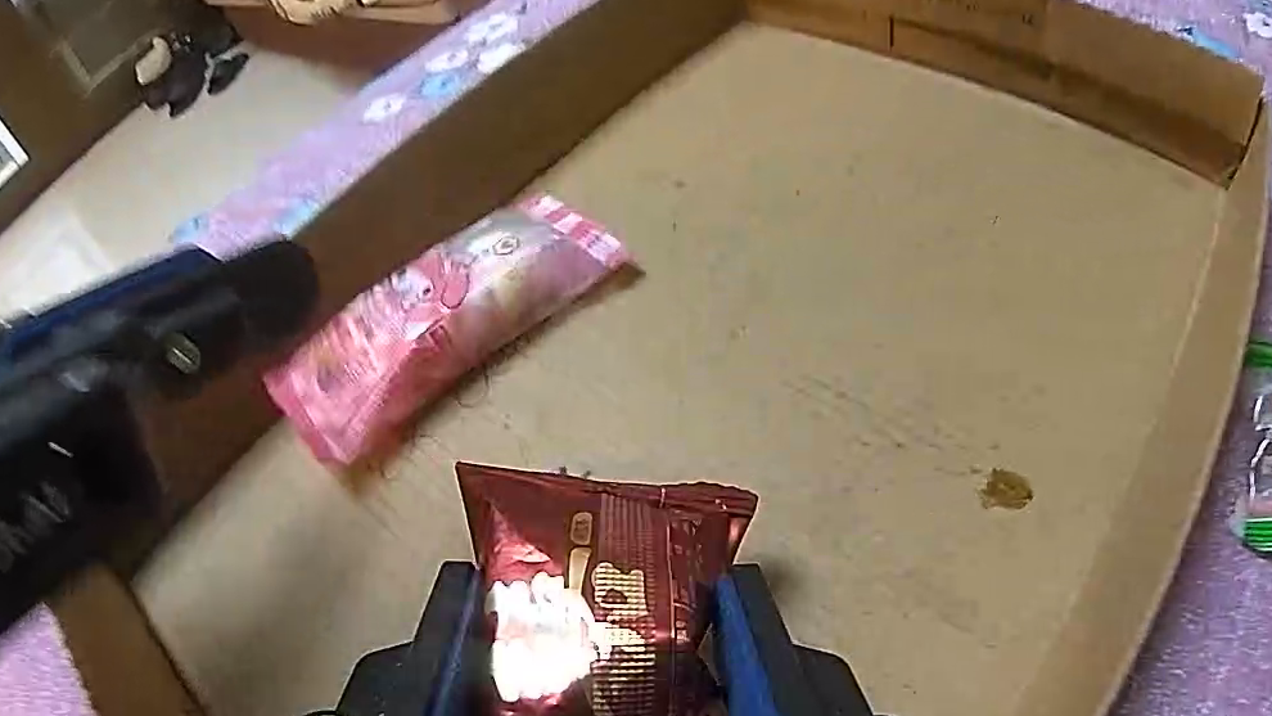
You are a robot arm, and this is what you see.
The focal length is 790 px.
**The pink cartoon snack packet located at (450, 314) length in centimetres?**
9.5

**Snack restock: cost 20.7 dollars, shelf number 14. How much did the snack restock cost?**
The snack restock cost 20.7 dollars.

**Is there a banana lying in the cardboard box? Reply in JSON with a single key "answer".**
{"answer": "no"}

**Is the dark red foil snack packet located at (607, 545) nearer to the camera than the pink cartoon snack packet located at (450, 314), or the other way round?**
dark red foil snack packet

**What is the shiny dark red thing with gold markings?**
It is a foil snack packet.

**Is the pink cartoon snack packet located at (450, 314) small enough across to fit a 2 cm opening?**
no

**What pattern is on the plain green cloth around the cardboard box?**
The cloth is not plain green; it is purple with white and blue flowers.

